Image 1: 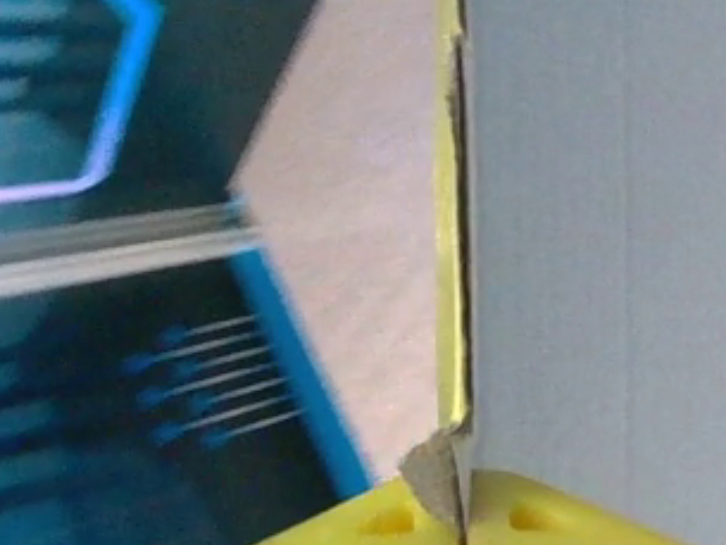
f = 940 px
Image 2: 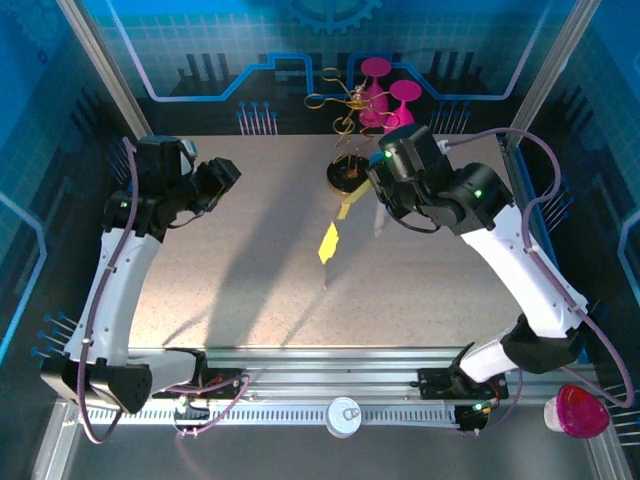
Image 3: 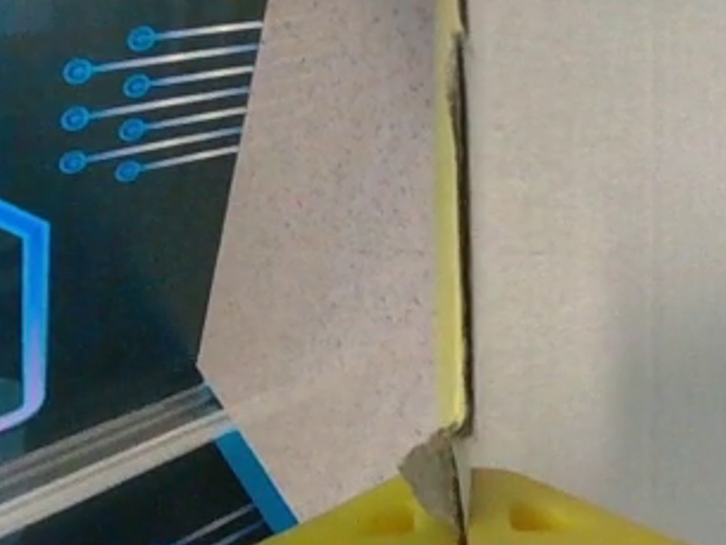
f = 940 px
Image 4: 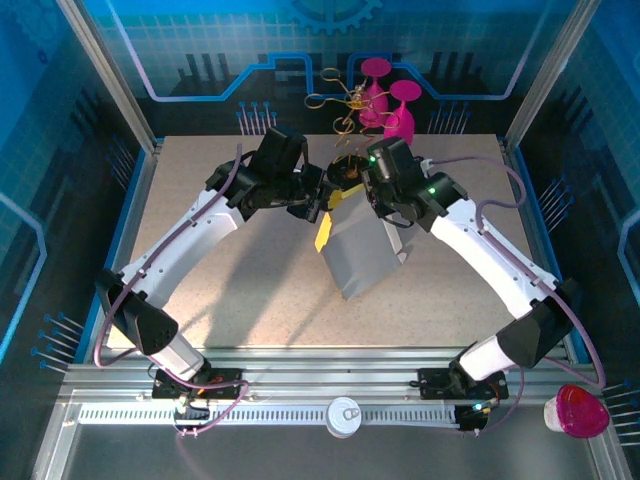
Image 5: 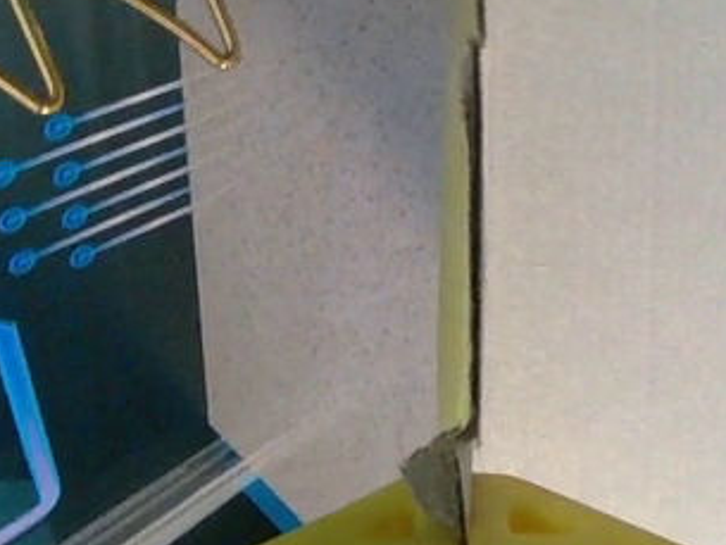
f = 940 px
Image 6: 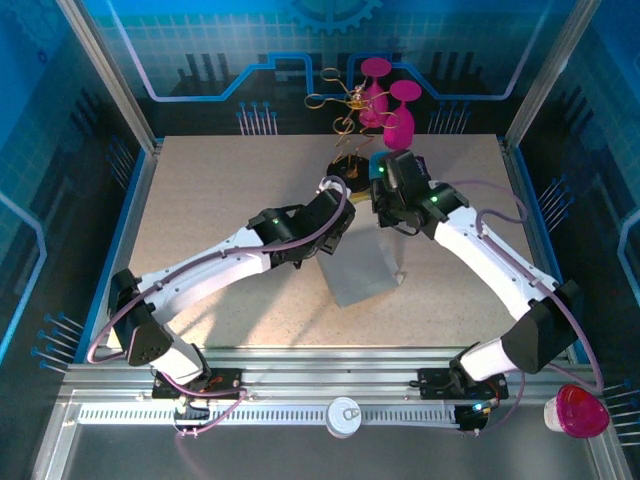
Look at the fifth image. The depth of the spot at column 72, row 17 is 541 mm.
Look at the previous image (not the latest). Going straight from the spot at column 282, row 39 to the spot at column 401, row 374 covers 213 mm.
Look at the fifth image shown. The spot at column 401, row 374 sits 576 mm from the camera.
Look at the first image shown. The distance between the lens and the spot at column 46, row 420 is 832 mm.
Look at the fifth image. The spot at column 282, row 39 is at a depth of 507 mm.
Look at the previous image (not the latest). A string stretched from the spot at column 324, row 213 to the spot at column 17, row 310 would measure 235 mm.
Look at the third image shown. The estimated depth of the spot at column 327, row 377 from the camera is 694 mm.
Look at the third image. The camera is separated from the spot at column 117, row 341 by 797 mm.
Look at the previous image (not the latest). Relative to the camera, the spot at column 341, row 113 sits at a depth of 496 mm.
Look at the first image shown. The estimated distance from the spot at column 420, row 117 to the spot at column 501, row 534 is 634 mm.
